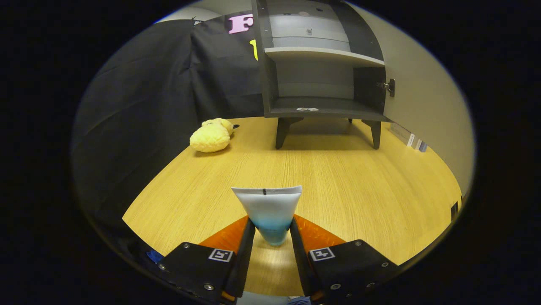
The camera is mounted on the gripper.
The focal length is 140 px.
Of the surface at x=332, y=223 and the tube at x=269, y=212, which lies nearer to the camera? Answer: the tube at x=269, y=212
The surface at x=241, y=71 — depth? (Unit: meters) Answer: approximately 0.667m
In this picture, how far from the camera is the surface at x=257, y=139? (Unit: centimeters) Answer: approximately 42.2cm
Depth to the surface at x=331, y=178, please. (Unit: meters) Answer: approximately 0.248m
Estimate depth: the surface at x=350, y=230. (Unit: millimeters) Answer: approximately 147mm
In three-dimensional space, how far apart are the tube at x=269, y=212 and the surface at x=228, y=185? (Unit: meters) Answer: approximately 0.175m
